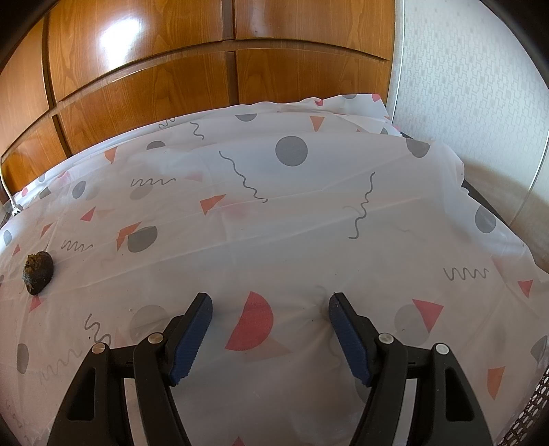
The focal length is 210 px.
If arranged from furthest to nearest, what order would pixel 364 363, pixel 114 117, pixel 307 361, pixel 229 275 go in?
1. pixel 114 117
2. pixel 229 275
3. pixel 307 361
4. pixel 364 363

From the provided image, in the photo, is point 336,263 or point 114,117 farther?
point 114,117

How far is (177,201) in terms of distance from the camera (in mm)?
188

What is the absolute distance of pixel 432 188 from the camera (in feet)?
0.551

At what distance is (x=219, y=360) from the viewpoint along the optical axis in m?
0.097

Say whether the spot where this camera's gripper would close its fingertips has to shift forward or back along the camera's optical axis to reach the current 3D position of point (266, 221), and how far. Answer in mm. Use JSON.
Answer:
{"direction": "forward", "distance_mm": 34}

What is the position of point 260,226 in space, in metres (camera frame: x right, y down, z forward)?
(-0.007, -0.010, 0.160)

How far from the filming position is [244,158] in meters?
0.202

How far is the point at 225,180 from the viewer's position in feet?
0.676

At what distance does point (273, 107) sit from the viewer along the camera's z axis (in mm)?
331

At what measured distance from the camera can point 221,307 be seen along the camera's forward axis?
0.387 ft

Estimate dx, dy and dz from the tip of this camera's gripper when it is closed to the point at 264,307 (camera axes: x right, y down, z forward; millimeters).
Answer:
(-4, 3, -11)

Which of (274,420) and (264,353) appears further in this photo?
(264,353)

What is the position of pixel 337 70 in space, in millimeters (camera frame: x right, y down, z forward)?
(144, -360, 324)

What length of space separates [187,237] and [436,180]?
24.6 centimetres

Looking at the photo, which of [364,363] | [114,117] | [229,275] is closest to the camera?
[364,363]

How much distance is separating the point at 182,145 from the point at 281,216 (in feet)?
0.572

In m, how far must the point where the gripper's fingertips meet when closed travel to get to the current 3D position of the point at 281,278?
0.014

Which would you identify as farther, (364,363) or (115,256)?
(115,256)

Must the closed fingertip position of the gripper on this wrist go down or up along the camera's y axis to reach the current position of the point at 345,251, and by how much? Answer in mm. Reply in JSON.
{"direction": "up", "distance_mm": 28}

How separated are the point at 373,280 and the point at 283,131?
224 mm

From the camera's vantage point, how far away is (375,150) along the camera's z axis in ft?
0.571

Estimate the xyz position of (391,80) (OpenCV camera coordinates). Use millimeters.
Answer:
(310, -404, 354)

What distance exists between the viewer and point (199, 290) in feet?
0.411

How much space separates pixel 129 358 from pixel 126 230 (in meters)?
0.139

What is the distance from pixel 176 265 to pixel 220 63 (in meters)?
0.365

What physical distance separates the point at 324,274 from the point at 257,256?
4.6cm
